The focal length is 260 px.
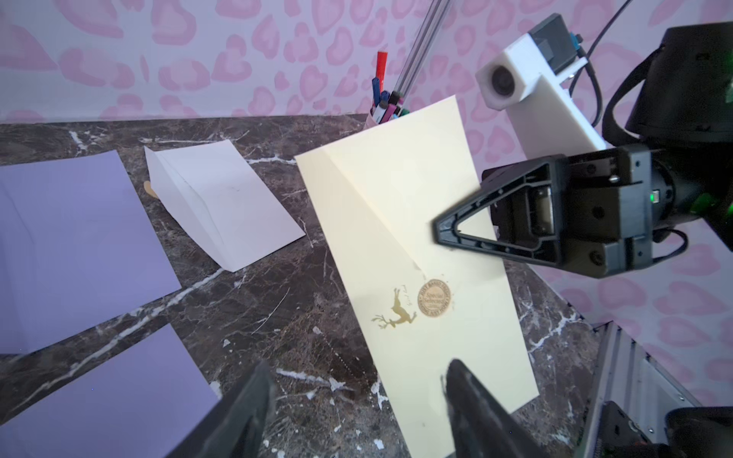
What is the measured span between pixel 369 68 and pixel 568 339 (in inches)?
26.94

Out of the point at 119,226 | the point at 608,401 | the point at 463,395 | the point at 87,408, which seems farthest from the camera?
the point at 608,401

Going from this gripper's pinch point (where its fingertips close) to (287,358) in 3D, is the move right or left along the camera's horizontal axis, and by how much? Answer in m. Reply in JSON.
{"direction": "left", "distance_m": 0.076}

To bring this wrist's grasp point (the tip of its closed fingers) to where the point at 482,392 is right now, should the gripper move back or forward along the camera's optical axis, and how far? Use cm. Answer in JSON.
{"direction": "back", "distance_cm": 1.9}

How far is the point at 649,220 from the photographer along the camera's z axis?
5.47 inches

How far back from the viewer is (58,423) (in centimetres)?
19.1

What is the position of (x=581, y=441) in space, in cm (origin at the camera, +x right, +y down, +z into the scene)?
(30.0, 26.9, 34.4)

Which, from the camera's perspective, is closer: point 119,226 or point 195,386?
point 195,386

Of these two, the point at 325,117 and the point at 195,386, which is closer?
the point at 195,386

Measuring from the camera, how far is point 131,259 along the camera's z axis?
27.5 centimetres

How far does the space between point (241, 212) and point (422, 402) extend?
1.015ft

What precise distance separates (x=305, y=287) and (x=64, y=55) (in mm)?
422

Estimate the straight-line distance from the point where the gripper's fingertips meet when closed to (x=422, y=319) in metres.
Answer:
0.091

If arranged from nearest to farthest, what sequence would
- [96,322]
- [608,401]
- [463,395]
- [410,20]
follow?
1. [463,395]
2. [96,322]
3. [608,401]
4. [410,20]

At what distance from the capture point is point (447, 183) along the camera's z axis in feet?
0.563

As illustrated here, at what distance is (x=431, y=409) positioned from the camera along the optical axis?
0.181 metres

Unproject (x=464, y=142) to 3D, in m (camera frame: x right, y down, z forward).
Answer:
(0.072, -0.054, 0.173)

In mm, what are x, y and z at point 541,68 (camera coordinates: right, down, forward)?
(113, -93, 158)

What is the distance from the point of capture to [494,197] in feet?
0.557

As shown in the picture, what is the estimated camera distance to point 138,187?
330 mm

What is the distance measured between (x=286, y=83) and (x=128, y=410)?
538 mm

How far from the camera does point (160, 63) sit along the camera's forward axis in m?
0.396

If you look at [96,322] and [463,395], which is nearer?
[463,395]

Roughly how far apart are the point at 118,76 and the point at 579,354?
0.850 metres

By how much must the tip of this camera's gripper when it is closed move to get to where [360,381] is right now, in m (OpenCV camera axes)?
(0.003, 0.110, 0.192)

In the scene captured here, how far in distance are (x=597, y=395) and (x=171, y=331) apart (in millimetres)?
591

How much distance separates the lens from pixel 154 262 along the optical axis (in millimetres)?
283
